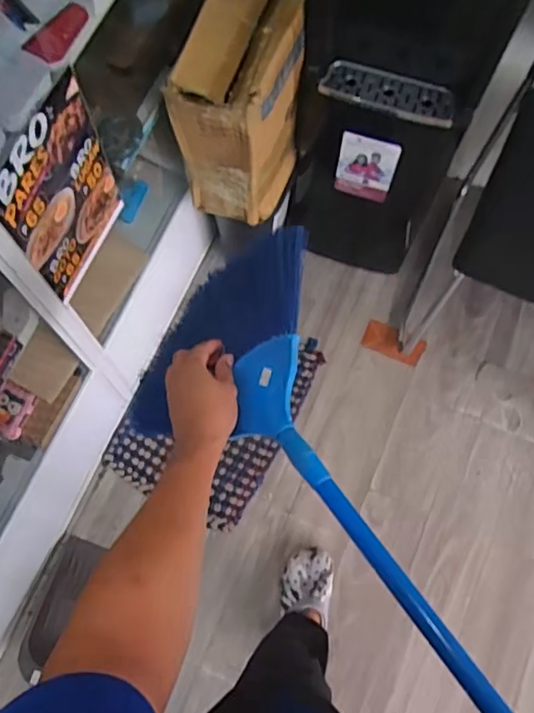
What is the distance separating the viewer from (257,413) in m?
0.646

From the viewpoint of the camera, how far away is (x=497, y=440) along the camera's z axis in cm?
138.5

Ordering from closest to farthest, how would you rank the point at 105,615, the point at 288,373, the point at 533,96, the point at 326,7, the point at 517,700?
the point at 105,615 < the point at 288,373 < the point at 326,7 < the point at 517,700 < the point at 533,96

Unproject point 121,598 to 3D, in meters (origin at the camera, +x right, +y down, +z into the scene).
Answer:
(-0.103, 0.171, 0.387)

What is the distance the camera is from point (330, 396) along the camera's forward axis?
1.418m

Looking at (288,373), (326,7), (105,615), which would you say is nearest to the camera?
(105,615)

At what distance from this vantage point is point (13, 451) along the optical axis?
3.487 feet

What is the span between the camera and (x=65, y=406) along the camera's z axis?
1.109 metres

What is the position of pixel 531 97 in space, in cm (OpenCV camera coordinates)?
(63.0, -61.4, 141.7)

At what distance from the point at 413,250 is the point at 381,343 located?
0.270 metres

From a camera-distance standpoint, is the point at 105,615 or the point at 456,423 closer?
the point at 105,615

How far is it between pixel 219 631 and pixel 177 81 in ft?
3.626

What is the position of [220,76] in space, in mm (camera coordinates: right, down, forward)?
(-74, -437, 917)

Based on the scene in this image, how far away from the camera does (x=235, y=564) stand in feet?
4.253

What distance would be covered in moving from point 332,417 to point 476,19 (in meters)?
0.839

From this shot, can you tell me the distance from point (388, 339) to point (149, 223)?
0.651 meters

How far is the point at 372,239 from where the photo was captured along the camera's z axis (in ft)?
4.737

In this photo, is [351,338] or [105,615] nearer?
[105,615]

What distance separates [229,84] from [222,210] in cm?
29.1

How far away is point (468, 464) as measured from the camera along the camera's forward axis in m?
1.370

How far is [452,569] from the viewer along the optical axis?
129.2cm

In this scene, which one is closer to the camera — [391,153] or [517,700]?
[391,153]

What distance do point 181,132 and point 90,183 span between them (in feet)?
0.777
